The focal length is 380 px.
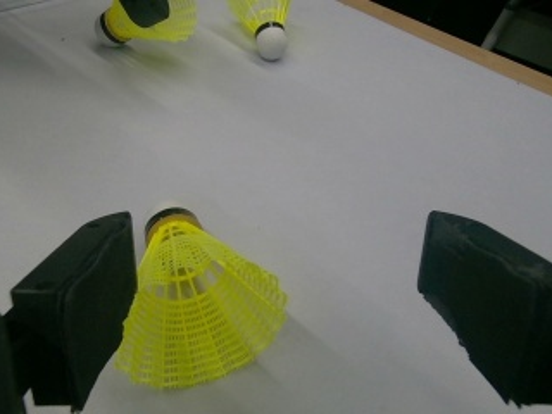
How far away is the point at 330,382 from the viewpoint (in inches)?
6.40

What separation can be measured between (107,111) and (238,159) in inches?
3.89

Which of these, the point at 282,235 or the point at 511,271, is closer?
the point at 511,271

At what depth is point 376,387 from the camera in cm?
16.5

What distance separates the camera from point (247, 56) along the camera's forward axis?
33.0 cm

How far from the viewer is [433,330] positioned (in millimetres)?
188

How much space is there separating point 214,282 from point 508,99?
32.2cm

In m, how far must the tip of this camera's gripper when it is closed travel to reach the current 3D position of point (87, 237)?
0.053

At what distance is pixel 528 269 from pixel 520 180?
0.243 metres

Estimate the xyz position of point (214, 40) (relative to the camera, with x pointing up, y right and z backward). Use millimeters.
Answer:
(153, -57, -339)

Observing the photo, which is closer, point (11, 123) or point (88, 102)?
point (11, 123)

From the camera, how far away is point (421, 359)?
0.177 metres

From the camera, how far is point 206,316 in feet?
0.546

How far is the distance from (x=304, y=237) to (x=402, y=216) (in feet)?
0.218

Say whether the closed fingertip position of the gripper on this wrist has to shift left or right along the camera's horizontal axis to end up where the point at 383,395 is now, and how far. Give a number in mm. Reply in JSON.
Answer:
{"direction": "right", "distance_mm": 46}

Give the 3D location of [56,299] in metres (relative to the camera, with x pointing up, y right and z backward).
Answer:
(-0.015, -0.036, -0.058)

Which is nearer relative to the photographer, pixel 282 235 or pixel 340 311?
pixel 340 311

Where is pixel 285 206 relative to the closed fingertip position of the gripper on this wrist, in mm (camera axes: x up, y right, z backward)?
(7, 6, -110)

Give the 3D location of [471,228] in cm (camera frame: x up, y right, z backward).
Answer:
(-0.5, 4.3, -8.6)

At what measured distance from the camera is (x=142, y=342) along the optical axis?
15.1 cm

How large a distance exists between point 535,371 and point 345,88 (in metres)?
0.282

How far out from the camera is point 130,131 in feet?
0.789

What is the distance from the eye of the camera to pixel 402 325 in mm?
187

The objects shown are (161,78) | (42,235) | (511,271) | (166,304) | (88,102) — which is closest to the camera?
(511,271)

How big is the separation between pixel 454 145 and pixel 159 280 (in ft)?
0.793

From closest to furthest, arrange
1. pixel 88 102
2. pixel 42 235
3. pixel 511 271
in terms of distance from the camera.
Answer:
pixel 511 271
pixel 42 235
pixel 88 102

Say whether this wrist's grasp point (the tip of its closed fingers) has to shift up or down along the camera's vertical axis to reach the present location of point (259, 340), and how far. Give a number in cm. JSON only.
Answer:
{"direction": "down", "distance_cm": 5.3}
